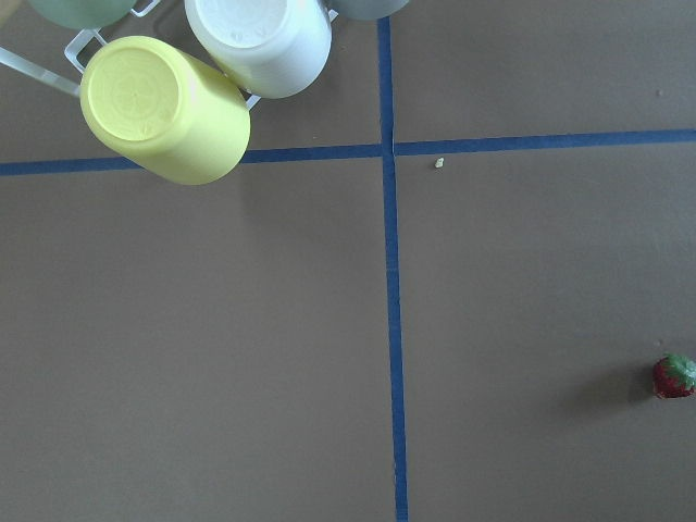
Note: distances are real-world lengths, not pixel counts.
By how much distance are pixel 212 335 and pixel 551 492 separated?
300 millimetres

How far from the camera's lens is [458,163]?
389 millimetres

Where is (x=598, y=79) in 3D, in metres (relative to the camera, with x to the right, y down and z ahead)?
(0.189, -0.139, 0.380)

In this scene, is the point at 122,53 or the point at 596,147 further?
the point at 596,147

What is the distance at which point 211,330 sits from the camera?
0.41 m

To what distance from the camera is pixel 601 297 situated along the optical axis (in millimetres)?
393

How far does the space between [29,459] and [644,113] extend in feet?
1.85

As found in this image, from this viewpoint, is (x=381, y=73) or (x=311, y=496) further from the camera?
(x=311, y=496)

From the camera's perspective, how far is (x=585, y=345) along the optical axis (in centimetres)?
39.6

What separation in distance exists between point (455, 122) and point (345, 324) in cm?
17.8

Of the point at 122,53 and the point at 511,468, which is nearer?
the point at 122,53

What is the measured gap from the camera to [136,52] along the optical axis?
0.769ft

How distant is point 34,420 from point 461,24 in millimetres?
465

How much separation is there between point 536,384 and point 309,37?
0.30 meters

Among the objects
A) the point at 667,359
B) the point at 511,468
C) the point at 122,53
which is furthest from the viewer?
the point at 511,468

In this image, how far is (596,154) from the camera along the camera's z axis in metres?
0.39

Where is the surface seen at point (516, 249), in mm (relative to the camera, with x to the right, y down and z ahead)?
(130, -11, 393)

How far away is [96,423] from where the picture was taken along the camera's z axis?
1.362 feet

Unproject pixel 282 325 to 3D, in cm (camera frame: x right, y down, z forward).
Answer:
(-5.3, 4.9, 40.4)

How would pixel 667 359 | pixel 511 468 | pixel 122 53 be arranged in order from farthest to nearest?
pixel 511 468 → pixel 667 359 → pixel 122 53

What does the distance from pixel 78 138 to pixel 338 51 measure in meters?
0.21

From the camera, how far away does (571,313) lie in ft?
1.29

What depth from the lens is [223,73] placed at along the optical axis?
0.30 meters
